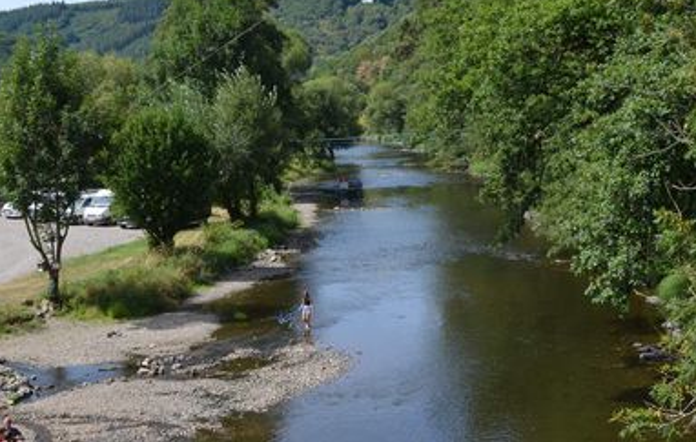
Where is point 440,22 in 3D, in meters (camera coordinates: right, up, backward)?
(5.85, 12.65, -56.35)

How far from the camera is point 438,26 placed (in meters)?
55.2

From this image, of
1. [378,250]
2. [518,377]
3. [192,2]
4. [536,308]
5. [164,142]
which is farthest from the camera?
[192,2]

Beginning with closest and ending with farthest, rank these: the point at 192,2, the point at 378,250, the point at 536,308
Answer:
the point at 536,308 → the point at 378,250 → the point at 192,2

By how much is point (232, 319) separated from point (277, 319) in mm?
1997

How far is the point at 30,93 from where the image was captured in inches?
1524

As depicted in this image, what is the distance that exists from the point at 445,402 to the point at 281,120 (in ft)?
127

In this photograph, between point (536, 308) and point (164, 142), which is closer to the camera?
point (536, 308)

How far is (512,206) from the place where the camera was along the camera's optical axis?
1350 inches

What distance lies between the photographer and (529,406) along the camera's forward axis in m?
26.1

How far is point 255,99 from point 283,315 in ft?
74.0

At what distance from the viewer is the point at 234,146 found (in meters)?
55.3

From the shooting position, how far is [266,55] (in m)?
69.0

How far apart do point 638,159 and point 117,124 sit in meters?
27.6

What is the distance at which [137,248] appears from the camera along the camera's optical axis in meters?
50.6

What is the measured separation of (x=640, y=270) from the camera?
20685mm

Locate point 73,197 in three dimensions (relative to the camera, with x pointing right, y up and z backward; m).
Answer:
(-11.93, 1.06, -40.31)

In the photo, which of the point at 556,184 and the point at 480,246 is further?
the point at 480,246

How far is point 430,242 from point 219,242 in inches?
507

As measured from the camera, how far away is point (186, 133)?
152ft

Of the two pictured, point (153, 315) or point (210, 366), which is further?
point (153, 315)

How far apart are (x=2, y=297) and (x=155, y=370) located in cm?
1192

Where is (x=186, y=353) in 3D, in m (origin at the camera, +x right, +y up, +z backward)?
(-5.93, -4.92, -33.99)
